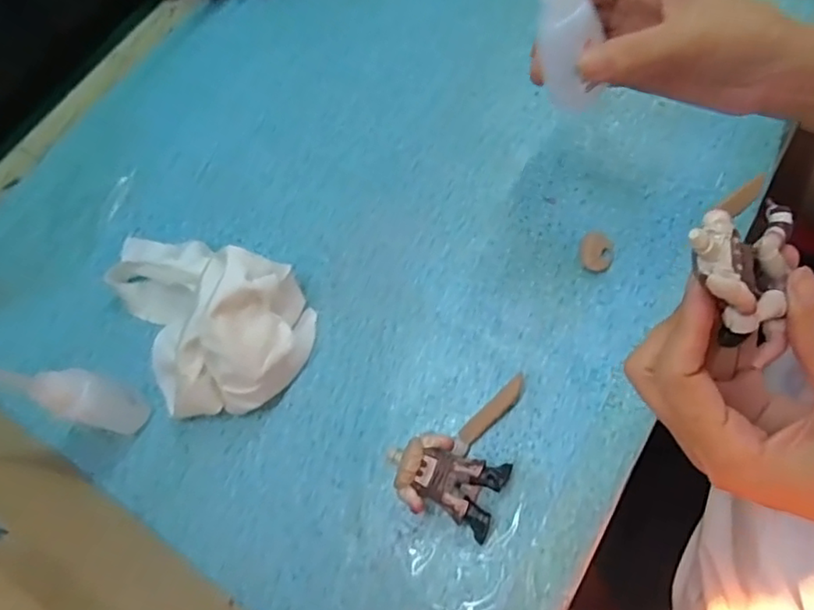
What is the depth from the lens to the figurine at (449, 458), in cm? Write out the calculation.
Opposite edges: (522, 376), (412, 510)
Physical size across the view: about 8.7 cm
Size in pixels = sqrt((522 - 412)^2 + (510 - 376)^2) = 173 px
Focal length: about 600 px
Depth = focal length * physical size / size in pixels = 600 * 8.7 / 173 = 30.2 cm
